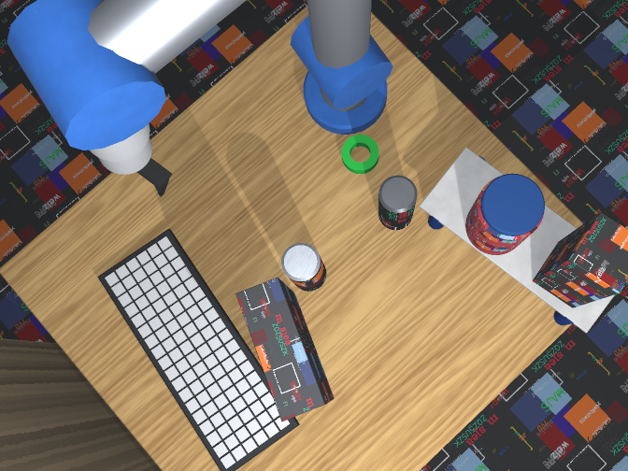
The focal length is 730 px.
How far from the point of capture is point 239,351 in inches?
42.97

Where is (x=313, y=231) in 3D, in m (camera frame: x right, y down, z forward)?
(0.000, -0.006, 1.133)

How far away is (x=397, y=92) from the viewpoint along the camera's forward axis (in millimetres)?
1162

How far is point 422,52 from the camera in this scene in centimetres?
187.4

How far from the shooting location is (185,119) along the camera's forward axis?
1.183 metres

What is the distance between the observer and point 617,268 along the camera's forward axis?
2.684 feet

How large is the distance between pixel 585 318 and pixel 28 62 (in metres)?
0.770

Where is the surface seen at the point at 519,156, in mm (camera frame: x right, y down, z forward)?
(512, -197, 1803)

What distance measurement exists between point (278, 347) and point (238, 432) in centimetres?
23.0

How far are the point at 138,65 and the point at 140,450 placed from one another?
1.110m

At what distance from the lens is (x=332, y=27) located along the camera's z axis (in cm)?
86.3

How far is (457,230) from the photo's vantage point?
3.434 ft

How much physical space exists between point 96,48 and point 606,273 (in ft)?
1.927

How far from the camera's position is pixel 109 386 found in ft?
3.660

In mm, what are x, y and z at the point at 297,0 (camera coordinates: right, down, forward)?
(-42, -618, 1928)

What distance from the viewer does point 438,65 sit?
6.114 ft
